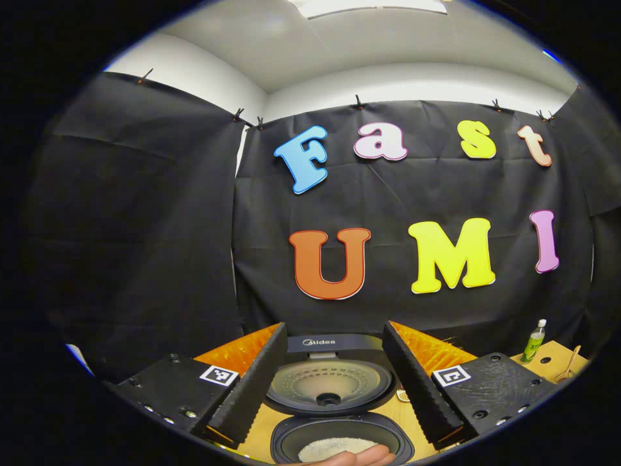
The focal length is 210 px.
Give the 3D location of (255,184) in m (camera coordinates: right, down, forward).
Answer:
(-0.253, -0.248, 0.892)

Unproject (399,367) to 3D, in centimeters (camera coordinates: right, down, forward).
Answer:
(5.1, 9.5, 9.3)

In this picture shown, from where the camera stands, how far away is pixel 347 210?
761mm

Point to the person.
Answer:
(350, 459)

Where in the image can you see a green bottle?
(533, 340)

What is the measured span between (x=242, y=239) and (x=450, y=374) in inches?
34.14

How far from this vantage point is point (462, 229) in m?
0.603

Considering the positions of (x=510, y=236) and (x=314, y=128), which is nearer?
(x=510, y=236)

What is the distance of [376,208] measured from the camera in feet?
2.377

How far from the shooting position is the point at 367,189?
29.28 inches

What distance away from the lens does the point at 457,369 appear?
0.053m

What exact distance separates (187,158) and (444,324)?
1.228 metres

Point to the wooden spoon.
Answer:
[568, 371]

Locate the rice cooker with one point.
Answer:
(340,414)

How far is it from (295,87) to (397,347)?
2325 mm

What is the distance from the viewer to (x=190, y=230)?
699 millimetres

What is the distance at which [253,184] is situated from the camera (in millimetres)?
892

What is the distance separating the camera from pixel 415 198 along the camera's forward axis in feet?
2.241

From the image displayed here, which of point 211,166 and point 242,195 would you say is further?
point 242,195

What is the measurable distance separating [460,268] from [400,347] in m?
0.685

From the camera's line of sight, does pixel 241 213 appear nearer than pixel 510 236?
No
